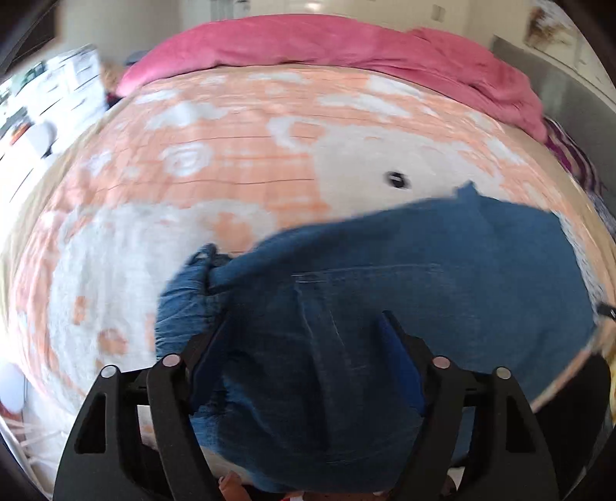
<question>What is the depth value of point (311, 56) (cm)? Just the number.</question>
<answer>53.1</answer>
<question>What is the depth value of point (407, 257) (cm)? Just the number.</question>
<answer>13.6</answer>
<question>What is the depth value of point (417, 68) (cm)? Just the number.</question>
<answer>51.9</answer>
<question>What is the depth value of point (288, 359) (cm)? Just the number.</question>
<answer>10.0</answer>
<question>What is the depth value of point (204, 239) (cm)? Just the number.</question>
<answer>15.8</answer>
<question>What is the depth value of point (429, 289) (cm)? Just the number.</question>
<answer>12.7</answer>
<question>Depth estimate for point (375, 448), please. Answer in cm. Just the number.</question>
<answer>8.1</answer>
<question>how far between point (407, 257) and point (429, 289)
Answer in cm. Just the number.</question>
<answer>2.4</answer>
